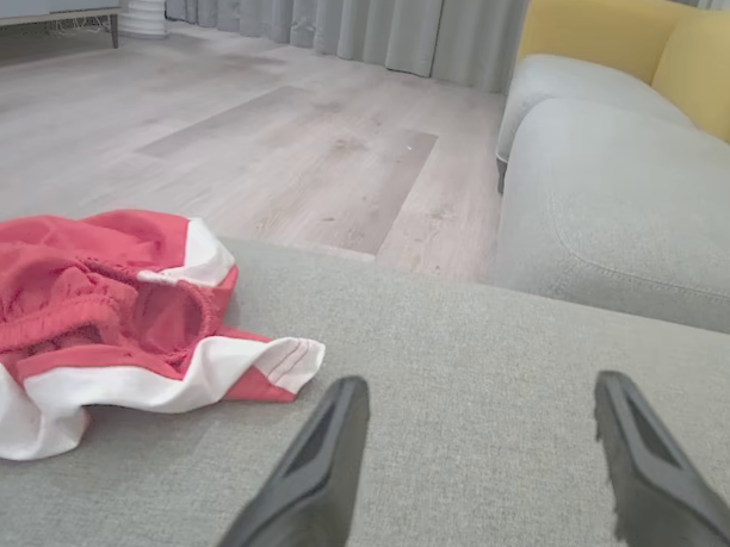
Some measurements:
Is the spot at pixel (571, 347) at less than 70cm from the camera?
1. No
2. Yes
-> 2
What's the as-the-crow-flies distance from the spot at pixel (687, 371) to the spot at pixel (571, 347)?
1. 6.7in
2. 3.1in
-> 2
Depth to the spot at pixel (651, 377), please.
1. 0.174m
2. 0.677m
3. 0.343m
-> 3
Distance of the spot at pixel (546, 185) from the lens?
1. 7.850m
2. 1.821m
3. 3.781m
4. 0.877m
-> 4
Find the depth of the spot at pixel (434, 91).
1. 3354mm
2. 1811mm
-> 1
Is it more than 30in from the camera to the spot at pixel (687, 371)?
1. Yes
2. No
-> 2
